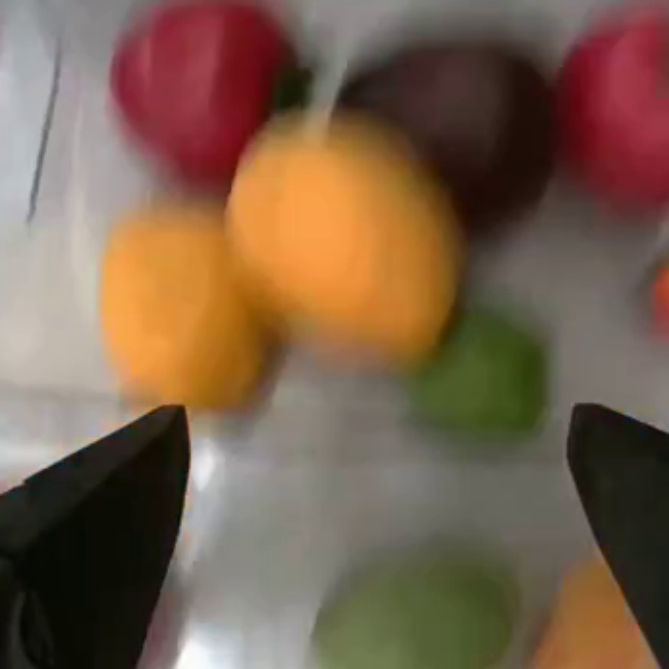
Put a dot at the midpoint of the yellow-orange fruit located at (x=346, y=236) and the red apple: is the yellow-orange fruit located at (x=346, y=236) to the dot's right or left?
right
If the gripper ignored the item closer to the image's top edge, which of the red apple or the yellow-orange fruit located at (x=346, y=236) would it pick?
the yellow-orange fruit
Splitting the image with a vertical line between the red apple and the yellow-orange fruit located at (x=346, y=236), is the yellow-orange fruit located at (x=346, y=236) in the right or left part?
right
